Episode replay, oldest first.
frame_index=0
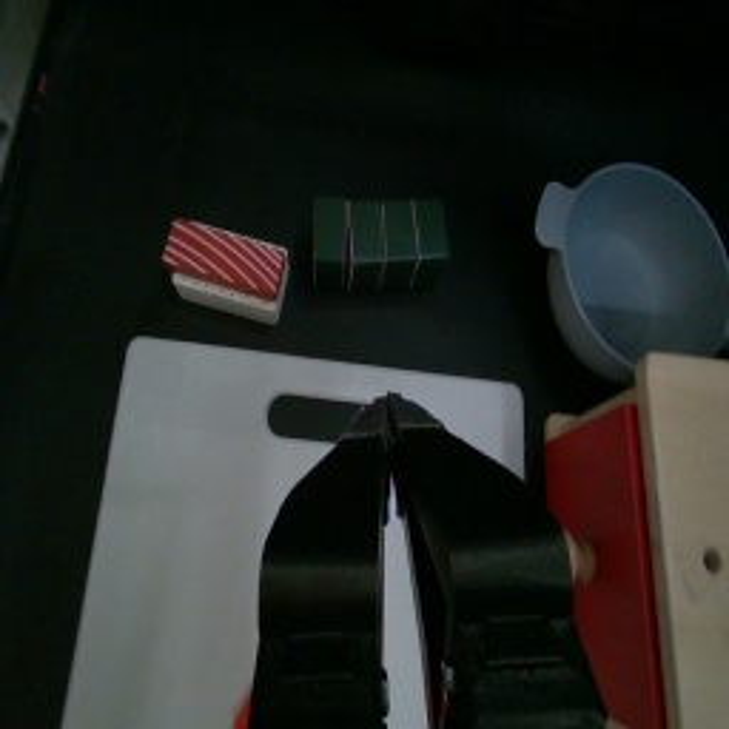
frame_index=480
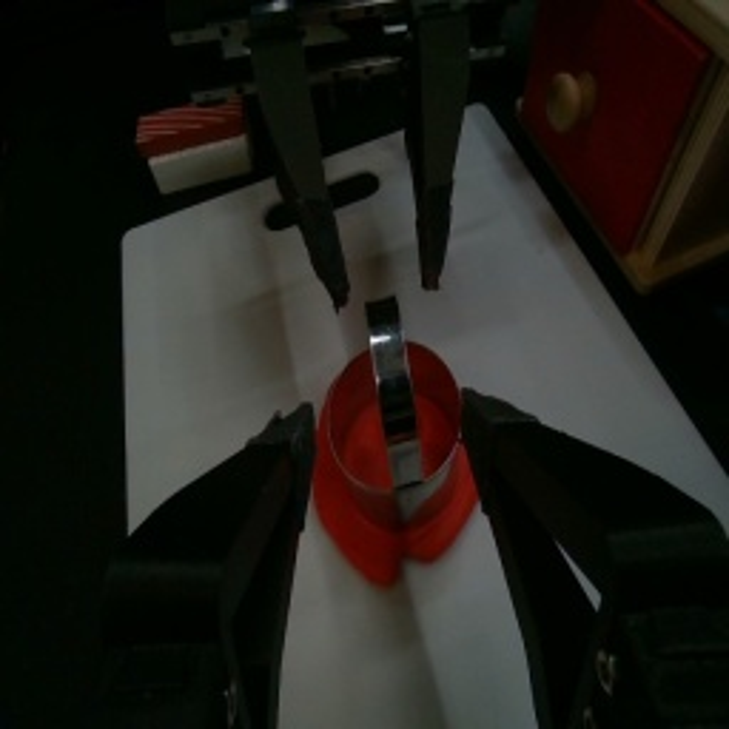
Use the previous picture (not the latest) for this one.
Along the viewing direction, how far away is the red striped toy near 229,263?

30.3 centimeters.

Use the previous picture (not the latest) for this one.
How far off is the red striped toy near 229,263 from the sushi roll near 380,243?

10.4 centimeters.

